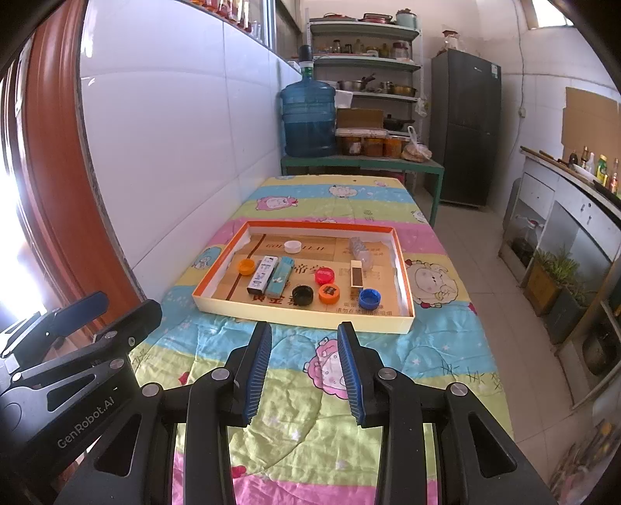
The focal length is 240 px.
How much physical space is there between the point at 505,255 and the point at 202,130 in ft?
5.69

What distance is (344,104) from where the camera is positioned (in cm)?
120.5

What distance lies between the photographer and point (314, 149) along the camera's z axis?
1.06m

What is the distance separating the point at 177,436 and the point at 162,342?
14.2cm

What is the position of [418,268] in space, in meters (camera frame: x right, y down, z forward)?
(0.198, 0.004, 0.391)

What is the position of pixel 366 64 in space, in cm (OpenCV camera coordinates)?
(56.2, -186.6, 157.8)

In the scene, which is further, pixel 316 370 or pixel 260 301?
pixel 260 301

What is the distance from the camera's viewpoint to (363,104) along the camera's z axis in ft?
6.19

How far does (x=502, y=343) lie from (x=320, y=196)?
101.0cm

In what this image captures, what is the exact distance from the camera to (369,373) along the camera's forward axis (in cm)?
8.1

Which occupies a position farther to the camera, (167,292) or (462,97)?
(462,97)

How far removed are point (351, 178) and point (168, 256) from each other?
670 millimetres

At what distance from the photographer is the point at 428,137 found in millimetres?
1813

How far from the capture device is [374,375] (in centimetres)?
7.8

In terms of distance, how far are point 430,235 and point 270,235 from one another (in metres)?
0.35

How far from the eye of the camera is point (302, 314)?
0.29 metres

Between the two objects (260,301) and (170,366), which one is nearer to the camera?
(170,366)

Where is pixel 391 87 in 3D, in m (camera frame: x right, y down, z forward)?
(0.760, -1.599, 1.610)

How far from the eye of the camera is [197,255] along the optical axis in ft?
1.56

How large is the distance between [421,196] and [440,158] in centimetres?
44.1

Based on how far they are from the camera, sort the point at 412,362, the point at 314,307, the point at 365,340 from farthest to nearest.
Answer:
the point at 314,307, the point at 365,340, the point at 412,362

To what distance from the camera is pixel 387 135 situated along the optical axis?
1.02 m

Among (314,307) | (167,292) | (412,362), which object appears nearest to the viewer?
(412,362)
